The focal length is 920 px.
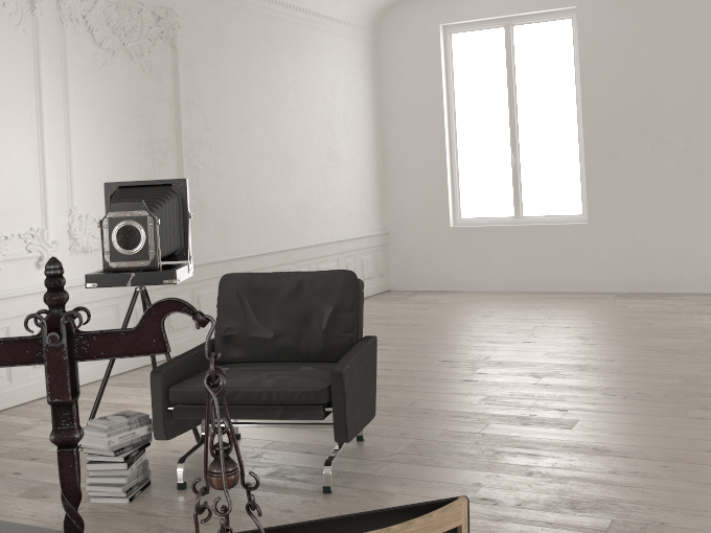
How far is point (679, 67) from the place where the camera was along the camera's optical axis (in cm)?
1061

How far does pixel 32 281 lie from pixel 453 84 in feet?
22.6

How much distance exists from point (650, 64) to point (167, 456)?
792 centimetres

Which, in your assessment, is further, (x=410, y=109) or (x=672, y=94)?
(x=410, y=109)

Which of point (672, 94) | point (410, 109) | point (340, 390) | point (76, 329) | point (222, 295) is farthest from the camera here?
point (410, 109)

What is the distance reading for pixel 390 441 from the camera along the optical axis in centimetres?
526

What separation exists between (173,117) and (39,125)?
1659mm

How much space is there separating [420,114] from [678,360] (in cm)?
579

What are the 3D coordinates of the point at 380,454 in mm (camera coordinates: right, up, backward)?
(127, -987, -5028)

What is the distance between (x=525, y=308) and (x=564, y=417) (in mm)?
4599

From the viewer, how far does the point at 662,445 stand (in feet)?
16.3

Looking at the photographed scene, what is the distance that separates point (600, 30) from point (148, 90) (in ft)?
19.0

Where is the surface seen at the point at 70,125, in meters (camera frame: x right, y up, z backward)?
(-2.18, 1.07, -6.92)

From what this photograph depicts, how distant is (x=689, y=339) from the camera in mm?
7950

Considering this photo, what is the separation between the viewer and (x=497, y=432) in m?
5.36

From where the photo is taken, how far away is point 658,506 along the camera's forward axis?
412 centimetres

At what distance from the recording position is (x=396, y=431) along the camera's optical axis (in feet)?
17.9

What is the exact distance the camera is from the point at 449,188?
11991 millimetres

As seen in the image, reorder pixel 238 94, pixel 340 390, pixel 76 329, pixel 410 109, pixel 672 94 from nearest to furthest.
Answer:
pixel 76 329
pixel 340 390
pixel 238 94
pixel 672 94
pixel 410 109

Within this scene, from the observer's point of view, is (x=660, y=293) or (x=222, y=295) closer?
(x=222, y=295)

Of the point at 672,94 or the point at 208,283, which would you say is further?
the point at 672,94

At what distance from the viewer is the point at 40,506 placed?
4409 mm

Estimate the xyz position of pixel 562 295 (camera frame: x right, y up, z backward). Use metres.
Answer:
(2.44, -0.33, -11.14)
